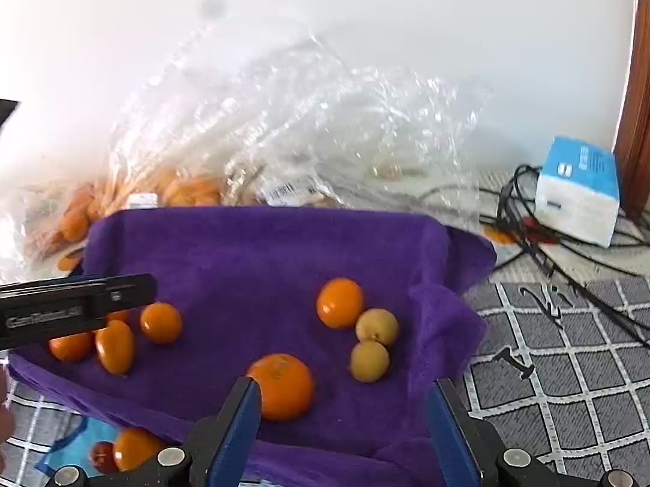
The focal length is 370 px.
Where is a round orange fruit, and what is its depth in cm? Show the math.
Position in the image: (284, 380)
Endpoints: (271, 354), (295, 418)
Size in the image = sqrt((295 - 271)^2 + (418 - 354)^2) = 68 px
Actual size: about 4.0 cm
Depth = focal length * actual size / size in the image = 370 * 4.0 / 68 = 21.8 cm
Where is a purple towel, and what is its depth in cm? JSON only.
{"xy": [244, 274], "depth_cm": 30.7}
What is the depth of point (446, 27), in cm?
32.5
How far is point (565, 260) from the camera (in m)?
0.301
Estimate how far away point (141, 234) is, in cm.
34.0
